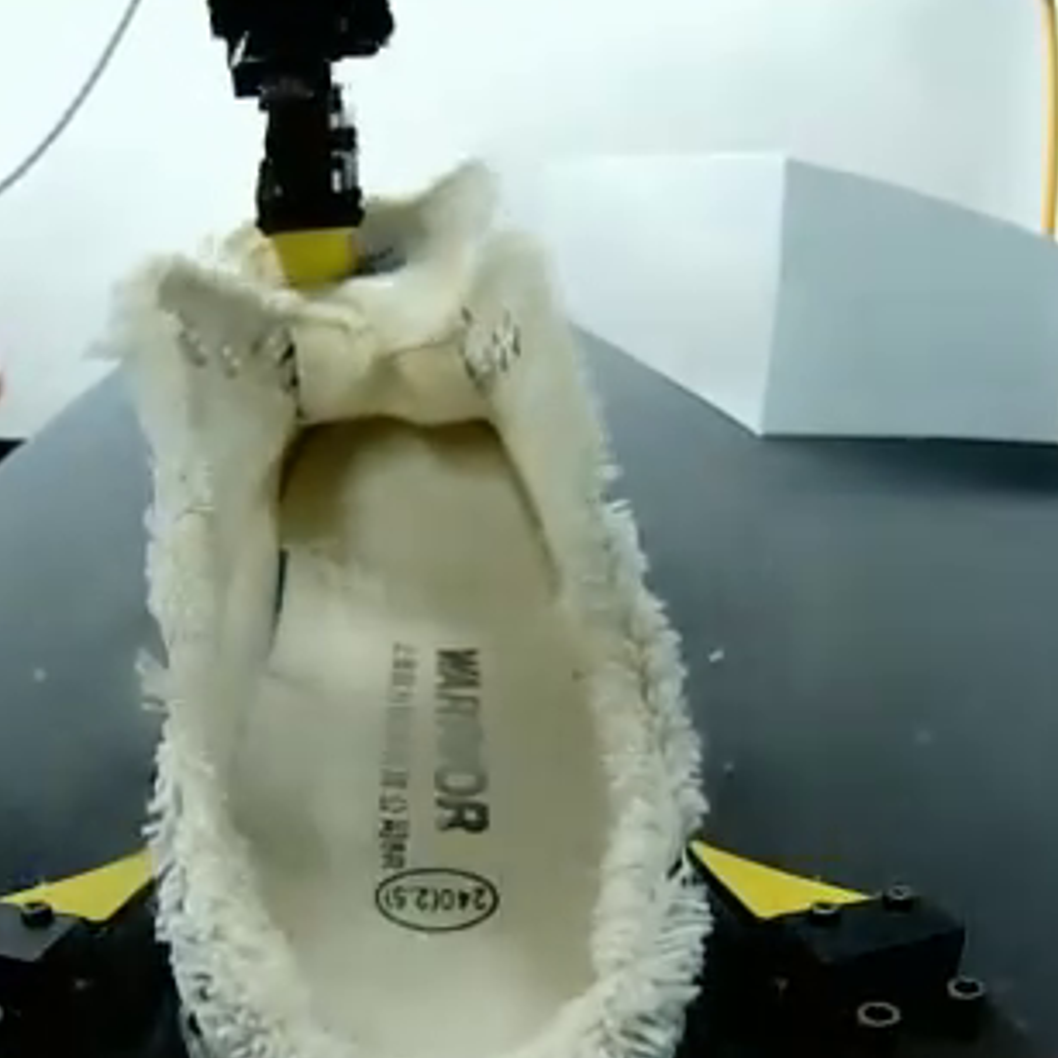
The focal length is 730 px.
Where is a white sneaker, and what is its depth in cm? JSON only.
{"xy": [429, 801], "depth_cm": 11.4}
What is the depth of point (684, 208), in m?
0.361
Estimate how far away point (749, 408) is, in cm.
34.1
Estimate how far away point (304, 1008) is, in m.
0.072
